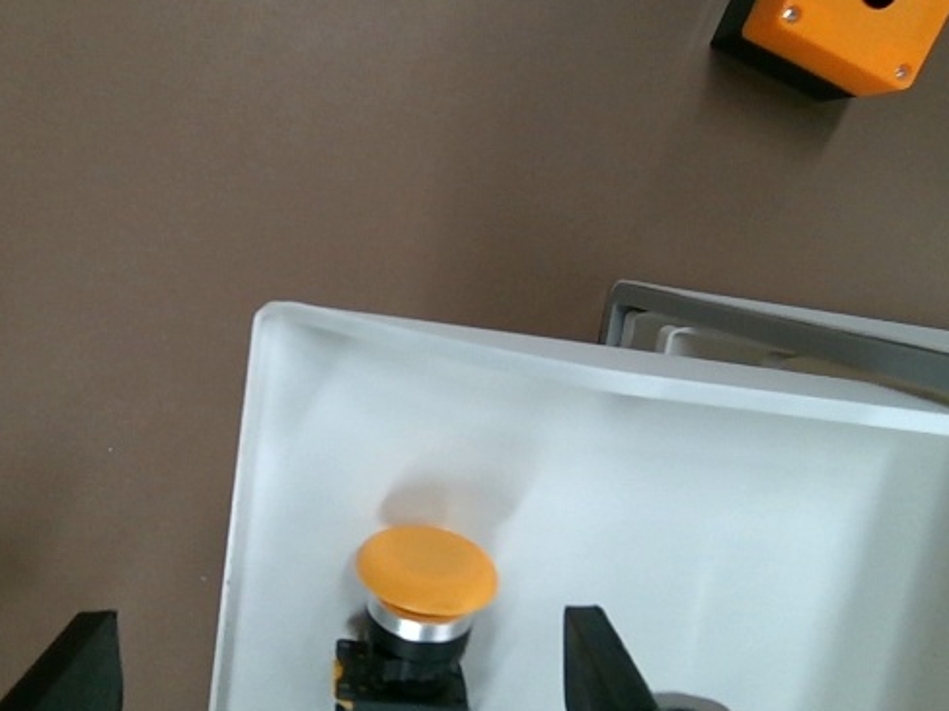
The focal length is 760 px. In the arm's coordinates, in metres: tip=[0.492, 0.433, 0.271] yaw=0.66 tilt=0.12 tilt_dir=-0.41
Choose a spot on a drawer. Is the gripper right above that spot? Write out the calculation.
Drawer: pixel (642, 521)
Where the gripper would land: (341, 523)
Offset right in the image ≈ 0.088 m
Offset up in the image ≈ -0.005 m
Image right, in the arm's axes = (cos(yaw), sin(yaw)) = (cos(0.66), sin(0.66)) = (0.790, 0.613)
Image up, in the arm's axes = (-sin(yaw), cos(yaw)) = (-0.613, 0.790)
Move = offset right × image right + offset up × image up = 0.088 × (0.790, 0.613) + (-0.005) × (-0.613, 0.790) = (0.073, 0.050) m
Target = tip + move = (0.492, 0.433) + (0.073, 0.050) = (0.565, 0.483) m
Distance to move = √(0.073² + 0.050²) = 0.088 m
Lined up (within 0.02 m)? 0.088 ≥ 0.02, so no
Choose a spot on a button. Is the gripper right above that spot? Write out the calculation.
Button: pixel (423, 602)
Where the gripper would land: (341, 523)
Offset right in the image ≈ 0.021 m
Offset up in the image ≈ -0.014 m
Image right, in the arm's axes = (cos(yaw), sin(yaw)) = (cos(0.66), sin(0.66)) = (0.790, 0.613)
Image up, in the arm's axes = (-sin(yaw), cos(yaw)) = (-0.613, 0.790)
Move = offset right × image right + offset up × image up = 0.021 × (0.790, 0.613) + (-0.014) × (-0.613, 0.790) = (0.025, 0.002) m
Target = tip + move = (0.492, 0.433) + (0.025, 0.002) = (0.517, 0.435) m
Distance to move = √(0.025² + 0.002²) = 0.025 m
Lined up (within 0.02 m)? 0.025 ≥ 0.02, so no
